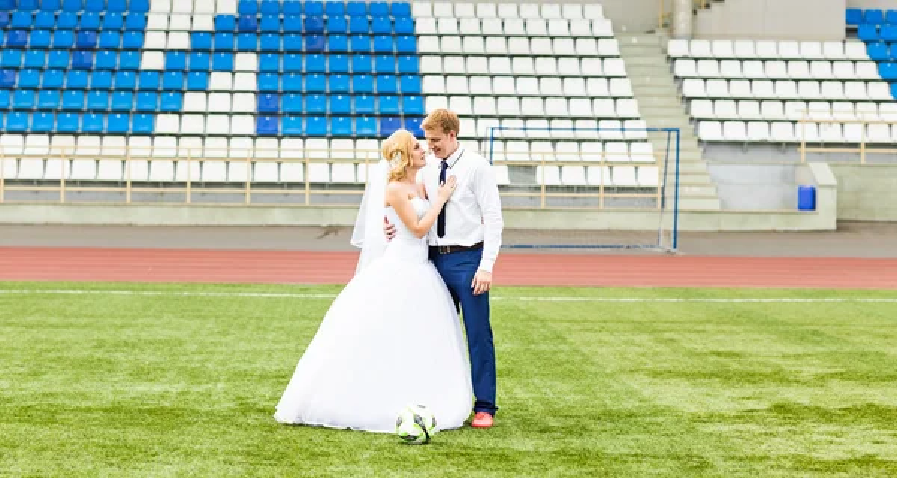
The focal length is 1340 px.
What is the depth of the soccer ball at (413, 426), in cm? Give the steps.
Edges: (395, 424), (436, 424)
Real size ≈ 23.7 cm
Size in the image = 436 − 395 = 41 px
Distance from the camera = focal length × real size ÷ size in the image = 1340 × 23.7 ÷ 41 = 774.6 cm
